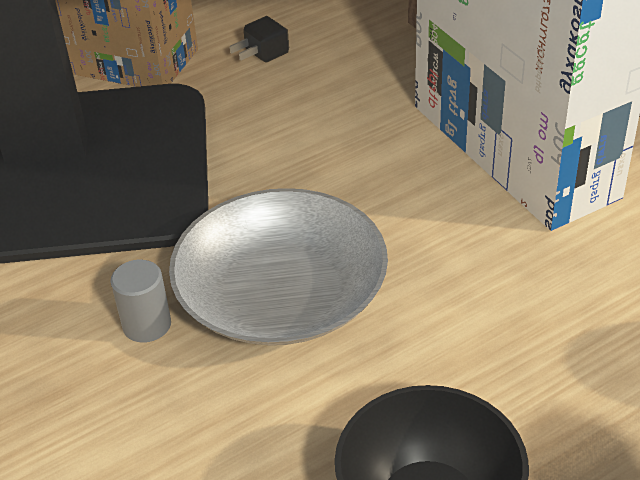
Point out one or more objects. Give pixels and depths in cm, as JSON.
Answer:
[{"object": "charger", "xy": [263, 40], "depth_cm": 81.7}]

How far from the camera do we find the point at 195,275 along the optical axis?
0.65 meters

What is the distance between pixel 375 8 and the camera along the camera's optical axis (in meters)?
0.88

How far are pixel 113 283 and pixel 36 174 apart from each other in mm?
161

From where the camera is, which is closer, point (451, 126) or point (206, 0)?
point (451, 126)

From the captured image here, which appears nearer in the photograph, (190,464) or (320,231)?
(190,464)

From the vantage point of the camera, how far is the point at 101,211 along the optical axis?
70.0cm

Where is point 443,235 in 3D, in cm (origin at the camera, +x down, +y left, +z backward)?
(-0.3, -7.8, -68.4)

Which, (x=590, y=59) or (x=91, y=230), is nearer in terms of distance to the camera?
(x=590, y=59)

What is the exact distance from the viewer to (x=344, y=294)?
0.64 metres

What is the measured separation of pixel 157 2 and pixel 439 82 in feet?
0.69

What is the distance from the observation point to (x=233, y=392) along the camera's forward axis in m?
0.60

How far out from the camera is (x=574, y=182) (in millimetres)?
662

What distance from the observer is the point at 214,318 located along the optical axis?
626 mm

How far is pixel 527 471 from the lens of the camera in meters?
0.51

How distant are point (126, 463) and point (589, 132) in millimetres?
325

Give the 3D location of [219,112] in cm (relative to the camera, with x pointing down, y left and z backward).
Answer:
(-9.3, 7.3, -78.9)
